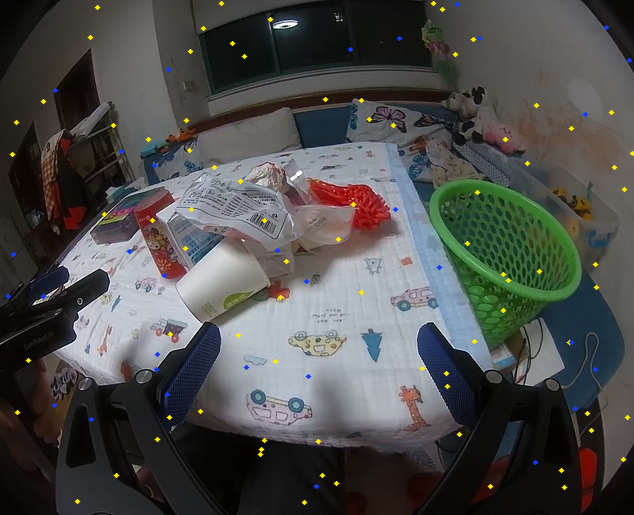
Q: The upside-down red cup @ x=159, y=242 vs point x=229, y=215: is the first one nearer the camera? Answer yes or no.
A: no
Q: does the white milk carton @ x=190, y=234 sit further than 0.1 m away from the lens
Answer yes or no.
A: yes
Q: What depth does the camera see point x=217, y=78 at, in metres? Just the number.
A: 1.728
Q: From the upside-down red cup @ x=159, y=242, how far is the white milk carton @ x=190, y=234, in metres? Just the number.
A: 0.073
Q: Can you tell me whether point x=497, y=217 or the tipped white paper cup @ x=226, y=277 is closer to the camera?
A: tipped white paper cup @ x=226, y=277
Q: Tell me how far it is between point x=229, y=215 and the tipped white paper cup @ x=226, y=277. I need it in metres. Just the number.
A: 0.062
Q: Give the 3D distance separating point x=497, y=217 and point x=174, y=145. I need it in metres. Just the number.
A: 1.797
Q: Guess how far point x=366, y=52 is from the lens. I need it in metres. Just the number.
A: 1.539
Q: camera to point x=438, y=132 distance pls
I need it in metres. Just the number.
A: 1.098
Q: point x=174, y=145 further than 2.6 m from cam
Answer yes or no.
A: no
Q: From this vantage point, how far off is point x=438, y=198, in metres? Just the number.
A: 0.326
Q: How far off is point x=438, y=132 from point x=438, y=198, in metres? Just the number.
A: 1.080
